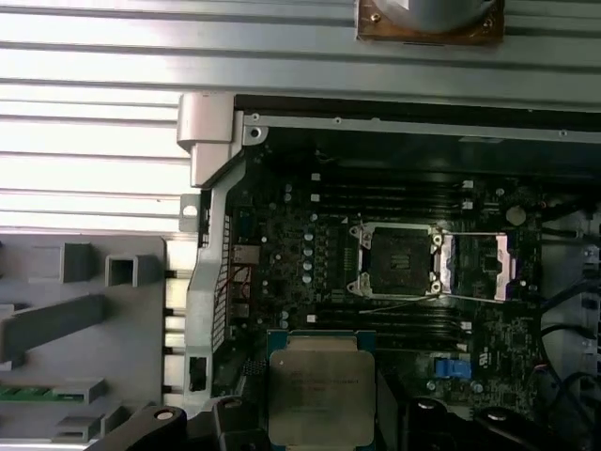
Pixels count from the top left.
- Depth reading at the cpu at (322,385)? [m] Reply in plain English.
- The range from the camera to the cpu at (322,385) is 0.148 metres.
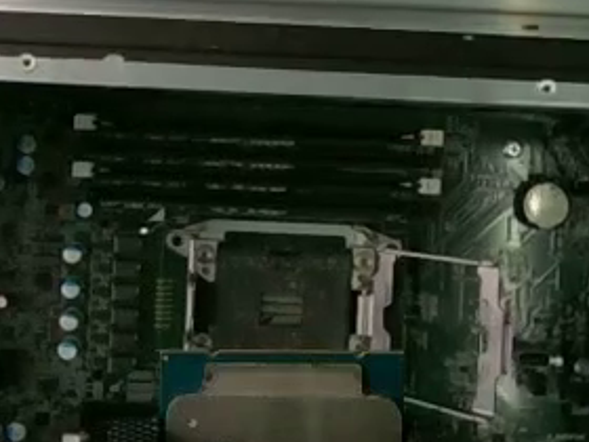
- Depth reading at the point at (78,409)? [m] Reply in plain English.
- The range from the camera to the point at (78,409) is 0.368 metres.
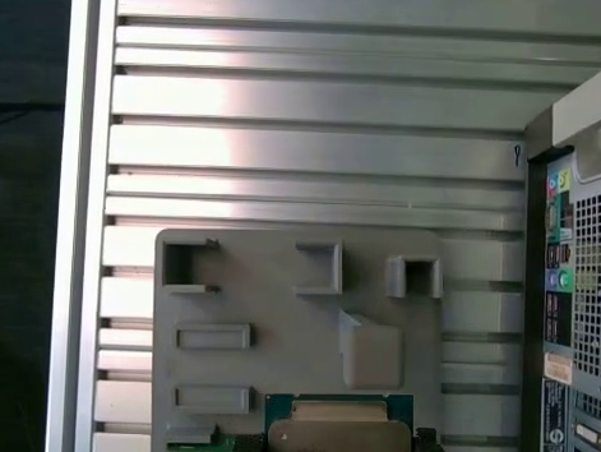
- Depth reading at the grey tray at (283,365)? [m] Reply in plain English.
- The range from the camera to the grey tray at (283,365) is 0.377 metres.
